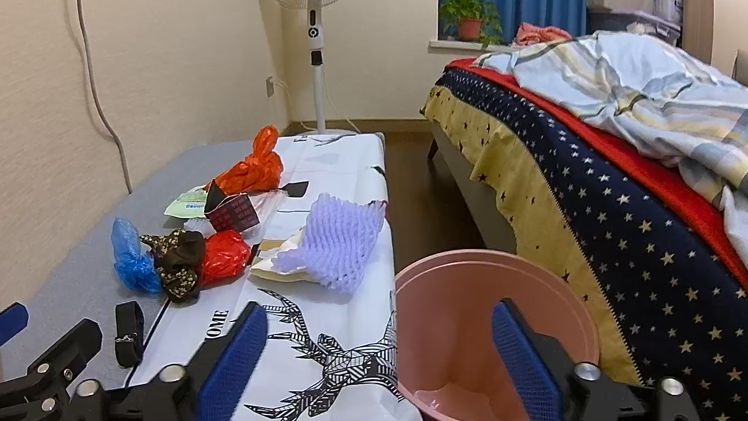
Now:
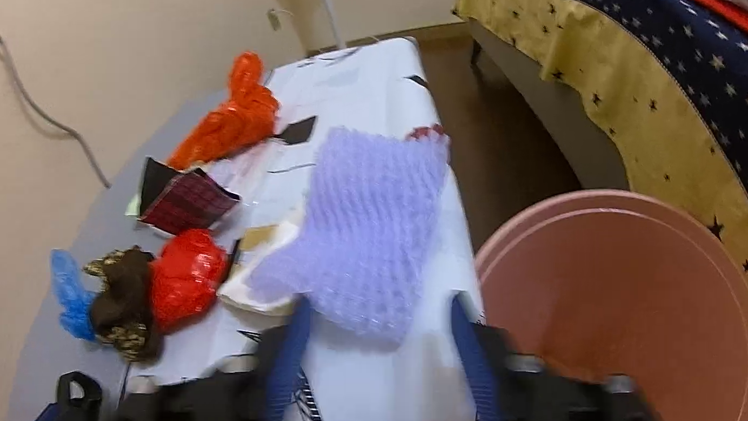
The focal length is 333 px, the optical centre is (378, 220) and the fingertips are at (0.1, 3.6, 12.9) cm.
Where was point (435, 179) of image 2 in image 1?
[376, 225]
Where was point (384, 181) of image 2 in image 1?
[348, 224]
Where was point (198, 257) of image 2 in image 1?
[237, 245]
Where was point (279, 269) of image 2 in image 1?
[290, 258]
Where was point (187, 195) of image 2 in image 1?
[236, 208]
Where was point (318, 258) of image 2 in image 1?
[311, 255]
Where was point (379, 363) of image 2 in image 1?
[338, 307]
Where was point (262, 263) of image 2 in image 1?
[281, 253]
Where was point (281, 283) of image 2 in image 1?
[291, 264]
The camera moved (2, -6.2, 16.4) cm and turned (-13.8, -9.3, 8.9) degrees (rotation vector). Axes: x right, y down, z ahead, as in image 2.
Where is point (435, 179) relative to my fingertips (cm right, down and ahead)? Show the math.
Match in image 1: (376, 225)
Lens distortion: small
Corrected for the turn = (376, 225) rotated by (13.8, 9.3, -8.9) degrees = (426, 139)
Parallax in y = 139 - 179 = -40 px
Pixels from centre = 139 - 220 = -81 px
Depth = (focal length × move down - pixels from centre × move ahead) / parallax = (333 × (-6.2) - (-81) × 16.4) / (-40) = (-2064.6 - (-1328.4)) / (-40) = -736.2 / (-40) = 18.4 cm
Right of the camera = (x - centre x) × depth / focal length = (435 - 378) × 18.4 / 333 = 3.1 cm
Down from the camera = (y - centre y) × depth / focal length = (179 - 220) × 18.4 / 333 = -2.3 cm
Offset = (right, down, depth) - fingertips = (3.1, -2.3, 18.4) - (0.1, 3.6, 12.9) = (3.0, -5.9, 5.5) cm
Would closing now pinch that exact spot? no
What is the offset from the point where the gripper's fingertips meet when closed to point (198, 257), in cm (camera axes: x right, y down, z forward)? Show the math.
Match in image 1: (237, 245)
Lens distortion: noticeable, but triangulation still works here
Corrected for the turn = (237, 245) rotated by (13.8, 9.3, -8.9) degrees = (296, 182)
Parallax in x = 296 - 198 = 98 px
Pixels from centre = 296 - 378 = -82 px
Depth = (focal length × move right - pixels from centre × move ahead) / parallax = (333 × 2 - (-82) × 16.4) / 98 = (666 - (-1344.8)) / 98 = 2010.8 / 98 = 20.5 cm
Right of the camera ≈ -12.4 cm
Down from the camera ≈ 2.5 cm
Offset = (right, down, depth) - fingertips = (-12.4, 2.5, 20.5) - (0.1, 3.6, 12.9) = (-12.5, -1.1, 7.6) cm
Would closing now pinch that exact spot? no
